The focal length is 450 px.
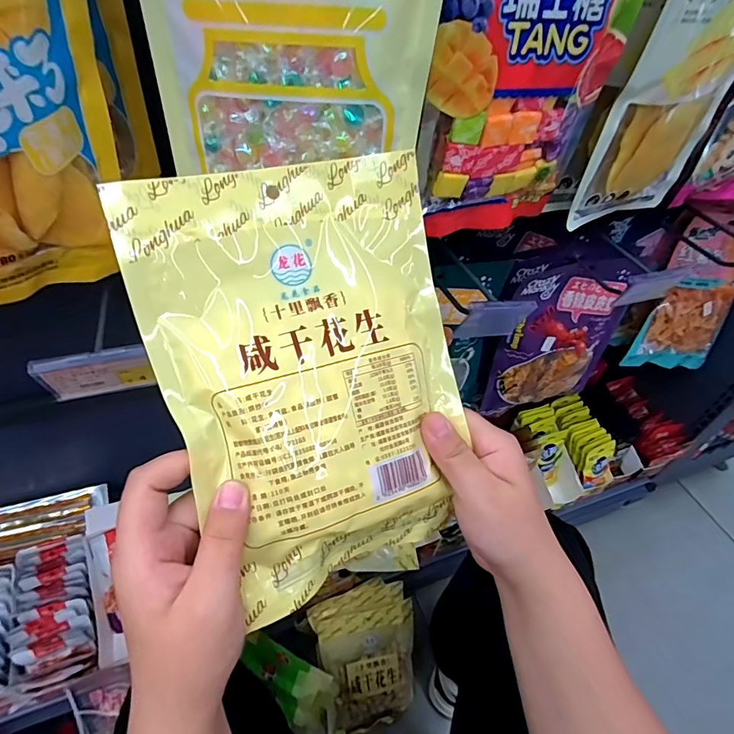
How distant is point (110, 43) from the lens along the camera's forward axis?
1.016 feet

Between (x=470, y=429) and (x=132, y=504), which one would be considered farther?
(x=470, y=429)

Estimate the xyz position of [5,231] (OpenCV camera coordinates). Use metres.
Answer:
(-0.213, -0.080, 0.267)

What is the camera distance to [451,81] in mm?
303

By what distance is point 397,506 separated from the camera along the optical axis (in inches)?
10.46

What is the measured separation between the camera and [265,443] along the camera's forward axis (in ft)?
0.77

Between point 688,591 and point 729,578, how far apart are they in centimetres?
9.4

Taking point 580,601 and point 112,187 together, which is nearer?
point 112,187

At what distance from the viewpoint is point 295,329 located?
251 millimetres

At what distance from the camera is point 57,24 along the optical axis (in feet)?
0.81

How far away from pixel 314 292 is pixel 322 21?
14.8cm

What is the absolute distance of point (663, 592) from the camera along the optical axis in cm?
106.5

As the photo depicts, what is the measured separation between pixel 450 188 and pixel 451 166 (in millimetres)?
18

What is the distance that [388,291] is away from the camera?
0.900 feet

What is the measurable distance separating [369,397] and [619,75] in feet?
1.15

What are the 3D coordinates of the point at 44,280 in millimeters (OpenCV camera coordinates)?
(-225, -60, 316)

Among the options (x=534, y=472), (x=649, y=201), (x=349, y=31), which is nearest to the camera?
(x=349, y=31)

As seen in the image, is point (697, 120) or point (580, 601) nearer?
point (580, 601)

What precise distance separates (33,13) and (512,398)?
65.4cm

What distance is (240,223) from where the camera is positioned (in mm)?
247

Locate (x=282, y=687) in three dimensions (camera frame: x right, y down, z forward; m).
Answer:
(-0.125, 0.472, 0.665)

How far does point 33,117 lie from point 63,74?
0.105 feet

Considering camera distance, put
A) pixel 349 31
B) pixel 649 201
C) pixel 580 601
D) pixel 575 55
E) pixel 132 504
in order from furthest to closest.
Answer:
pixel 649 201 > pixel 575 55 > pixel 580 601 > pixel 349 31 > pixel 132 504
